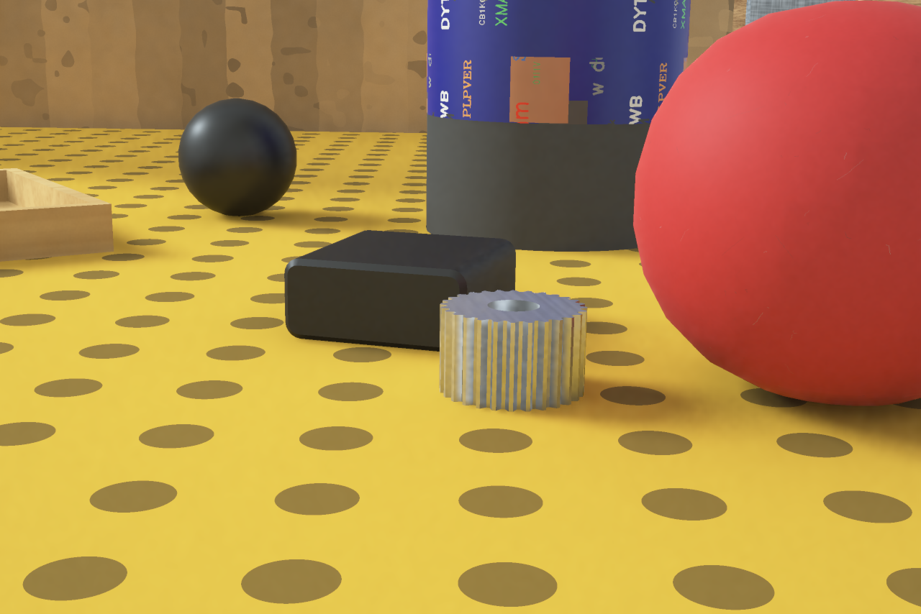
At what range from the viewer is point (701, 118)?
202mm

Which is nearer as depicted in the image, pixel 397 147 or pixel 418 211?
pixel 418 211

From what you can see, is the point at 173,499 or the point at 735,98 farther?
the point at 735,98

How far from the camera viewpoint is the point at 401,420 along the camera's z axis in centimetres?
21.0

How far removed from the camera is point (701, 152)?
201 millimetres

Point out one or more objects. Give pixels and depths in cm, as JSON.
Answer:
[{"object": "ball", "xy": [237, 157], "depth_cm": 41.5}, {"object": "plug", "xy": [390, 285], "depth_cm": 25.4}]

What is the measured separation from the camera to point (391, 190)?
1.697ft

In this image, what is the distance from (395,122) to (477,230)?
0.452 m

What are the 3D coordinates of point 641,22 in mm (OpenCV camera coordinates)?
(56, -88, 367)

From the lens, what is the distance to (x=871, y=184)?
7.26 inches

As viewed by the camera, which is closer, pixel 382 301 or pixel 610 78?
pixel 382 301

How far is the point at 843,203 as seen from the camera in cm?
18.5

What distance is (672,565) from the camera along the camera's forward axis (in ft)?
0.504

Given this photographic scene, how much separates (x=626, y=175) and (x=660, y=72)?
3.4cm

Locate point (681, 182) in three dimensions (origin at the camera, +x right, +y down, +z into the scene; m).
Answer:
(0.038, -0.021, 0.203)

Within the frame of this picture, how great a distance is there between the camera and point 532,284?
327 mm

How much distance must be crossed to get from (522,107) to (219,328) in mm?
139

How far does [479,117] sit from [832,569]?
0.245 meters
